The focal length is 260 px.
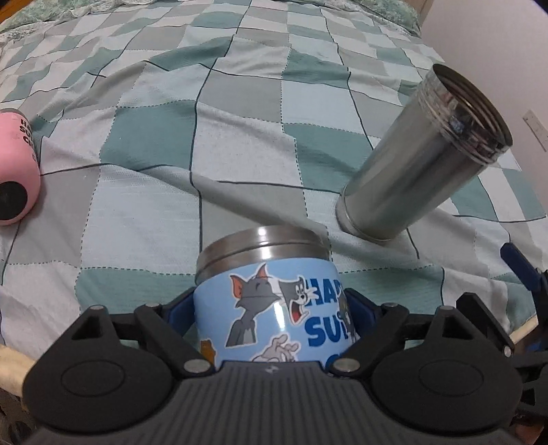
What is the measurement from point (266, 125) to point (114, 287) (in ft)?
0.661

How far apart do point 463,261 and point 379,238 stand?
0.111 meters

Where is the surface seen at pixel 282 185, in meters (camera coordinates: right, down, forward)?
(0.007, -0.037, 0.217)

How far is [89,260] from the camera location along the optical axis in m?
0.156

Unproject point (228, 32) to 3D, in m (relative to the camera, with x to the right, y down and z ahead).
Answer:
(-0.081, -0.353, 0.356)

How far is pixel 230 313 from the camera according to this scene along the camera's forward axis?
0.095 metres

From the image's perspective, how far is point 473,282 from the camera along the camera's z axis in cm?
18.3

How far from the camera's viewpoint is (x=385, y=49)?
453 millimetres

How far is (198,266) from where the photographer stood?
11.9 centimetres

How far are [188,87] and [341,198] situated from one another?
0.218 m

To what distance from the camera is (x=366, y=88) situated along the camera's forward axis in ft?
1.092

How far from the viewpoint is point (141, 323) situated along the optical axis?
0.264 ft

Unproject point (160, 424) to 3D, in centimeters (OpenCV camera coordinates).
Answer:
(-2.4, 4.2, 3.8)

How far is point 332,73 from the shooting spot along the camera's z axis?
32.8 centimetres

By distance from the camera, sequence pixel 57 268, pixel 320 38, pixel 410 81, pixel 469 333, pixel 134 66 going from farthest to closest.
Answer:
pixel 320 38, pixel 410 81, pixel 134 66, pixel 57 268, pixel 469 333

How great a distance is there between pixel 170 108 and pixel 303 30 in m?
0.390

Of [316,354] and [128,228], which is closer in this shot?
[316,354]

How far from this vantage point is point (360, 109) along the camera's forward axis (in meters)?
0.301

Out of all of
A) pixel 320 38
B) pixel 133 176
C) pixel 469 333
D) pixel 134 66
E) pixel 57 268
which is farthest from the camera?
pixel 320 38

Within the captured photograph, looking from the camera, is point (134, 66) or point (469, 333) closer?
point (469, 333)

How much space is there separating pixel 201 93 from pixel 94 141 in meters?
0.132

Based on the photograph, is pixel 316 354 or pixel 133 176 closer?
pixel 316 354

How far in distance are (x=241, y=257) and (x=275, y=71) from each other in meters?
0.310
